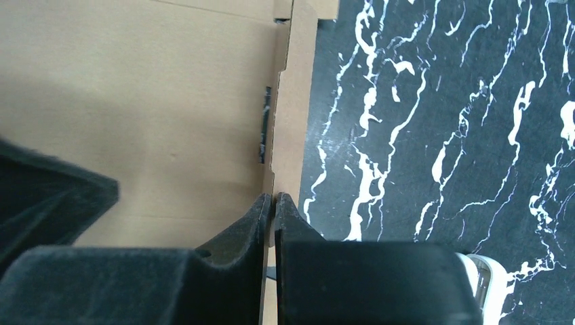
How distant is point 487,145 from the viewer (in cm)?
22.8

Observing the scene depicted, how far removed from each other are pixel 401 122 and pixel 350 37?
2.73 inches

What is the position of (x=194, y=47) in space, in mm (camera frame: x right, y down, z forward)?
(-57, -72, 178)

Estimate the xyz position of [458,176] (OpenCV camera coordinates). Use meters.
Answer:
(0.131, 0.008, 0.225)

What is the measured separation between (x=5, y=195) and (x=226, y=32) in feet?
0.45

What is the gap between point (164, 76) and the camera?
6.92 inches

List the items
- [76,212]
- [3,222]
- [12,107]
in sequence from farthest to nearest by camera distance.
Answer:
[12,107] > [76,212] > [3,222]

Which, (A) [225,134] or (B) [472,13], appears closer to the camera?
(A) [225,134]

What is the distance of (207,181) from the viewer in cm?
18.6

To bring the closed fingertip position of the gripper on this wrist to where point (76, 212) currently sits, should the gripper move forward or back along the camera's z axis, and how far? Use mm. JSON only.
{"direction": "back", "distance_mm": 29}

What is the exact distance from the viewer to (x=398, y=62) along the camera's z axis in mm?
206

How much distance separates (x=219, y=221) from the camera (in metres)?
0.19

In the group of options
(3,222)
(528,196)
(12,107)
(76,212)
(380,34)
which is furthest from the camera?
(528,196)

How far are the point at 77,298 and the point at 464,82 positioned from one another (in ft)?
0.84

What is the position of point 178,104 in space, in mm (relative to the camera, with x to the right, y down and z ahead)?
(-67, -37, 179)

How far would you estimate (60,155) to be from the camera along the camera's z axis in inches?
6.59

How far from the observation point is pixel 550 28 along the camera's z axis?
9.06 inches

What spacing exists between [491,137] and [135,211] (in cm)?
26.2

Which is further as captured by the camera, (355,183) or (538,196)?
(538,196)

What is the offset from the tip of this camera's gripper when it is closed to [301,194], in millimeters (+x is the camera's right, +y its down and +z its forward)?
(17, 2, 51)

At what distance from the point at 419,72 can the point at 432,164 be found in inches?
2.69

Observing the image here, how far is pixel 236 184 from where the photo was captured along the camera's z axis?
19.0 cm

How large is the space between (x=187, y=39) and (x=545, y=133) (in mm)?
283

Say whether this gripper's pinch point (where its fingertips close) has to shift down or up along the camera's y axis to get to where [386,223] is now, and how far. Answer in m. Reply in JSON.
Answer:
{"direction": "down", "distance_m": 0.025}

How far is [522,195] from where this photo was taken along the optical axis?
24.0 centimetres

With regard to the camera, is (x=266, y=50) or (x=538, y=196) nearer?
(x=266, y=50)

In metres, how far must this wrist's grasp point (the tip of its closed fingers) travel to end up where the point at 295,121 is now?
0.04
